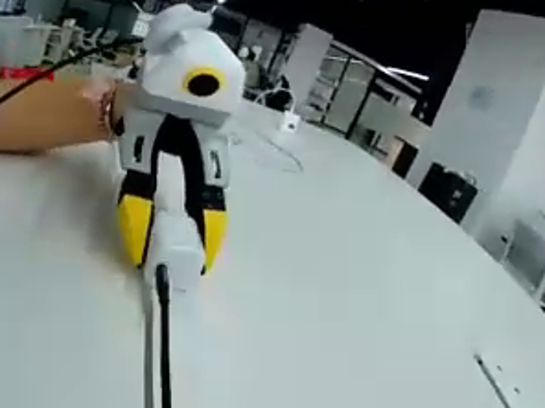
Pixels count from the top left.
Q: Report the point-to-point distance between pixel (490, 304) and pixel (301, 61). Use cm.
A: Straight line: 619.1 centimeters.
Q: what depth is pixel (278, 294) at
Use cm.
A: That's 31.6 centimeters.
Q: How far are pixel (339, 162) and pixel (278, 294) from each other (cm)?
A: 92.4 centimeters or so.
Q: In the actual world, pixel (330, 390) is how far from pixel (487, 342) (cm)?
A: Approximately 34.0 centimeters.
Q: Farther one, pixel (330, 390) or pixel (490, 304)?
A: Looks like pixel (490, 304).
Q: Can you see whether pixel (301, 61) or pixel (146, 114) is farther from the camera?
A: Pixel (301, 61) lies farther out.
Q: How far into the scene is pixel (487, 342), counting from the camera (cm)?
A: Somewhere near 44.9 centimeters.
